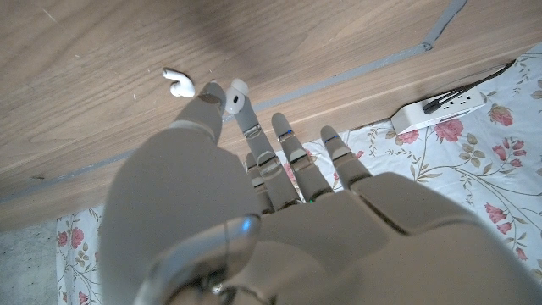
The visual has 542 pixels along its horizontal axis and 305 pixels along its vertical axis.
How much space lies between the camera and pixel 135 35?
13.1 cm

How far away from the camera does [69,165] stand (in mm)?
300

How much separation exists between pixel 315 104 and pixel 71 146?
34.4cm

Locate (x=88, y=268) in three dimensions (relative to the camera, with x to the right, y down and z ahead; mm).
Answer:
(-613, 355, 651)

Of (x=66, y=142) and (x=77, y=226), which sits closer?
(x=66, y=142)

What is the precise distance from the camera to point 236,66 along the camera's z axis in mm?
183

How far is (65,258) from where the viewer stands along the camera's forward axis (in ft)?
2.22

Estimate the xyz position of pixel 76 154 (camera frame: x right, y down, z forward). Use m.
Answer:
(-0.272, -0.003, 0.271)

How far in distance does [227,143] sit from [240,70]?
0.648 ft

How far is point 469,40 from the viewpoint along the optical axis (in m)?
0.23

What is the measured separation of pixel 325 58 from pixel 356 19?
0.140 ft

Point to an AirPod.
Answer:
[237, 91]

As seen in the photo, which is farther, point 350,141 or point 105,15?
point 350,141

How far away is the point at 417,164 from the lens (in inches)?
17.29

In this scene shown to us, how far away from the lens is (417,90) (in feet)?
1.14

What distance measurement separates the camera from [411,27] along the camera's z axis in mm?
190

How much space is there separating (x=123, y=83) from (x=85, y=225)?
2.547 ft

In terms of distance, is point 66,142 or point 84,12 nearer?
point 84,12
